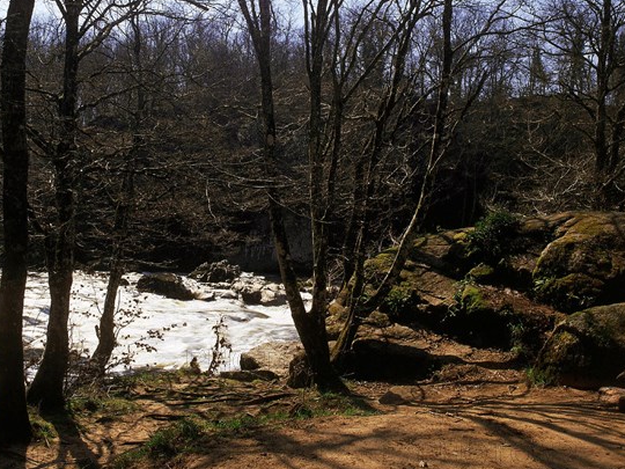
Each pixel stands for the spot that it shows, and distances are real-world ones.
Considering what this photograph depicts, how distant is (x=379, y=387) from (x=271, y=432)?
3.39 metres

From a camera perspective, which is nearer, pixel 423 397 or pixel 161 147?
pixel 423 397

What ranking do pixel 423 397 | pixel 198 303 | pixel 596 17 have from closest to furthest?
1. pixel 423 397
2. pixel 596 17
3. pixel 198 303

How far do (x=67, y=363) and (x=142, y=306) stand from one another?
37.3ft

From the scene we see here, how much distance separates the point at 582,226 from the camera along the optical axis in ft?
34.6

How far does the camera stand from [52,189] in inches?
265

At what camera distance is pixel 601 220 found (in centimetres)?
1052

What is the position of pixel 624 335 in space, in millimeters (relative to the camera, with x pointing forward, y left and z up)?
(6981, -3805, -1229)

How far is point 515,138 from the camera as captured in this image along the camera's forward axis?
2384 cm

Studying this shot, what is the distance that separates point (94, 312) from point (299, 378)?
34.0ft

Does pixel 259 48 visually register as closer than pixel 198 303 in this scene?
Yes

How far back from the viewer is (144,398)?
8559mm

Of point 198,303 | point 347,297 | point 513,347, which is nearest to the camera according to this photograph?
point 513,347

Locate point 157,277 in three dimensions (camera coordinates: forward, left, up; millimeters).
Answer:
(21138, 5818, -1612)

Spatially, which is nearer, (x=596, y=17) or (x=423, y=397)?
(x=423, y=397)

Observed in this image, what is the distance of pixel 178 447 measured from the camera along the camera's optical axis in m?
5.47

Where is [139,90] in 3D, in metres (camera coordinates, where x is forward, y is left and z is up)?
(11.77, 3.63, 3.01)

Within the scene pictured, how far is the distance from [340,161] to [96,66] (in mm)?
4673

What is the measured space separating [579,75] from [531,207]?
3.74 metres

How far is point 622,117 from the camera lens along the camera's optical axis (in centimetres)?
1382

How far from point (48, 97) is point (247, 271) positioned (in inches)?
918

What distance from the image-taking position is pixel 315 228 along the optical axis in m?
8.53

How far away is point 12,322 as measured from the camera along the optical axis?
6013 mm
